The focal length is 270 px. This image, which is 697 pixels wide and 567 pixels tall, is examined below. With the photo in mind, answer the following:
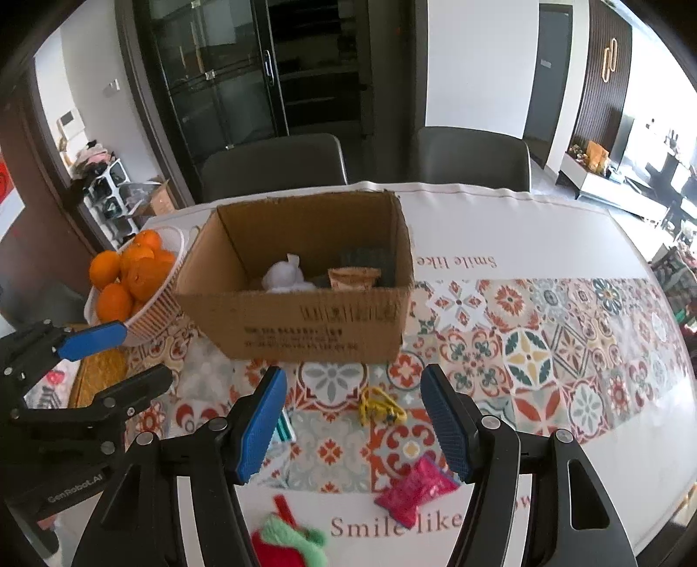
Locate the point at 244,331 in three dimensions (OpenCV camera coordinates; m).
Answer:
(-0.114, 0.033, 0.267)

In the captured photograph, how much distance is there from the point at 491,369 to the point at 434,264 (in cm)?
19.4

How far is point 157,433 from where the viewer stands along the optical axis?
0.28m

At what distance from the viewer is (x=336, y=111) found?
2526 millimetres

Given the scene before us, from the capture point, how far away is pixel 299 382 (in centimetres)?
32.3

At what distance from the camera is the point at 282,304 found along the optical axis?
223 millimetres

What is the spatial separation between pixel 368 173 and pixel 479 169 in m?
1.15

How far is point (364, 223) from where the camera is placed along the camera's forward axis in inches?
12.83

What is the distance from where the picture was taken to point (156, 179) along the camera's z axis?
1261 millimetres

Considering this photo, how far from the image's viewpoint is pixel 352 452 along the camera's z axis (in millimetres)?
270

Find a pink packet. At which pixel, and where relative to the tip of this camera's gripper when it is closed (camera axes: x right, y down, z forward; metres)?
[414, 491], offset (0.062, 0.157, 0.088)

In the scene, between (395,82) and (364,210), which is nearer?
(364,210)

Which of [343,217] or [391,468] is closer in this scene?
[391,468]

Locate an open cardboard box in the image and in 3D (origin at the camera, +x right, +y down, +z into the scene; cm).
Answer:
(305,319), at (-4.3, 1.7, 24.1)

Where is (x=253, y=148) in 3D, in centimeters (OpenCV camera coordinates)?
(-23.8, -36.4, 54.0)

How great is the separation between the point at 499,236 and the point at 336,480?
49.4 centimetres

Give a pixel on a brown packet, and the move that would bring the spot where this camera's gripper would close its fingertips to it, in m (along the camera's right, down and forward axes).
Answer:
(354, 277), offset (0.001, -0.064, 0.198)

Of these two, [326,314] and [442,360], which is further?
[442,360]

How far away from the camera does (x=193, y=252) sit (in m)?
0.26

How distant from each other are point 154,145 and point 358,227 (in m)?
1.63

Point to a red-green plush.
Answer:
(290, 543)
